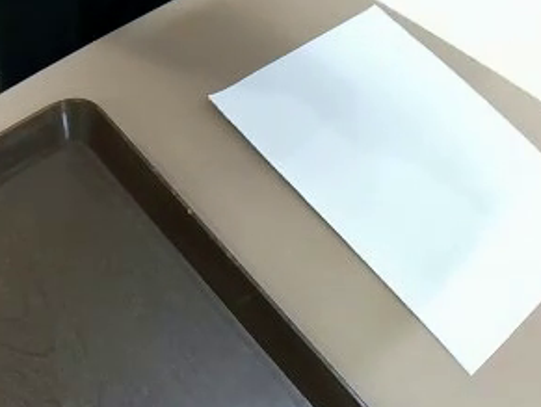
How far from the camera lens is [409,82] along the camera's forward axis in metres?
0.59

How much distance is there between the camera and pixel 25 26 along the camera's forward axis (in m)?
0.69

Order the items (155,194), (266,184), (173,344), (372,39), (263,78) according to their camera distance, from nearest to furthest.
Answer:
(173,344), (155,194), (266,184), (263,78), (372,39)

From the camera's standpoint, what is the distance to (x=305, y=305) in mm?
462

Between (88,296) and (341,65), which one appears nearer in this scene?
(88,296)

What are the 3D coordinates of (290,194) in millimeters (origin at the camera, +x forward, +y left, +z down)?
(508, -16, -7)

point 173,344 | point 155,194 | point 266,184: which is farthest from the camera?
point 266,184

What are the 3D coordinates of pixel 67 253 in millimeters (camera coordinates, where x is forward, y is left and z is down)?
(450, 140, 34)

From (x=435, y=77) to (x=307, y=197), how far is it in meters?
0.19

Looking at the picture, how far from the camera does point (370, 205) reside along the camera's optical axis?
514 millimetres

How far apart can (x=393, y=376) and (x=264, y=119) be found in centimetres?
22.6

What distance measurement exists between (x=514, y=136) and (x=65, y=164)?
384mm

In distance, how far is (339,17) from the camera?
0.62 meters

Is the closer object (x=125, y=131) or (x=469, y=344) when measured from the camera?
(x=469, y=344)

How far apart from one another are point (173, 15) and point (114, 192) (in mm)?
195

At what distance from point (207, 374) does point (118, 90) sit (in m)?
0.25

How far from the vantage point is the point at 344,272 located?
48.0 centimetres

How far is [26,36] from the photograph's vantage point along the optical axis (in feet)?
2.29

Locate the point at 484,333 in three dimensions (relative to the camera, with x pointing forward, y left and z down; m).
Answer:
(0.473, -0.159, 0.094)

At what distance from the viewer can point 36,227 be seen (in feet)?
1.50

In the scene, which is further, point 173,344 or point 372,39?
point 372,39

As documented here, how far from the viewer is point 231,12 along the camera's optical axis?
1.963ft

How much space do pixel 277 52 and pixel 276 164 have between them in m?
0.12
